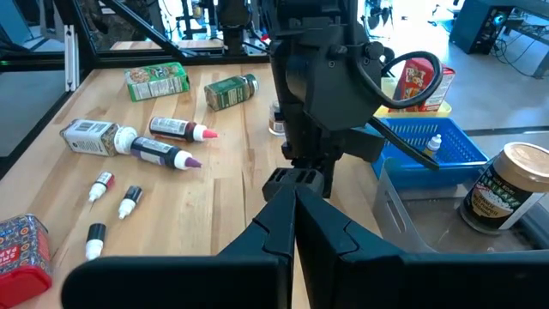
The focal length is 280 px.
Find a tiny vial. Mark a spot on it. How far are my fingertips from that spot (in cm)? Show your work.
Where the fingertips would meet: pixel (299, 200), depth ~ 10.9 cm
Tiny vial: pixel (134, 192), depth ~ 38.2 cm
Forward = object depth - fingertip depth = 38.2 - 10.9 = 27.3 cm
Right of the fingertips ~ -20.1 cm
Down from the fingertips ~ 3.6 cm
Straight-line distance = sqrt(forward**2 + right**2 + down**2) = sqrt(27.3**2 + (-20.1)**2 + 3.6**2) = 34.1 cm
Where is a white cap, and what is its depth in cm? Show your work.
Location: (126, 133)
Edge pixels: (118, 152), (129, 127)
Size in pixels = sqrt((129 - 118)**2 + (152 - 127)**2) = 27 px
Physical size ~ 4.3 cm
Depth = focal length * physical size / size in pixels = 280 * 4.3 / 27 = 44.6 cm
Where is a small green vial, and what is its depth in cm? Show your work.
Location: (229, 91)
Edge pixels: (207, 99), (257, 82)
Size in pixels = sqrt((257 - 207)**2 + (99 - 82)**2) = 53 px
Physical size ~ 11.3 cm
Depth = focal length * physical size / size in pixels = 280 * 11.3 / 53 = 59.7 cm
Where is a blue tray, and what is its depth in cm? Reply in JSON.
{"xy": [458, 154], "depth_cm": 43.0}
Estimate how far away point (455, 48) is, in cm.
311.6
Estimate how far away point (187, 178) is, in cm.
42.7
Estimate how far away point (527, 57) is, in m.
2.757
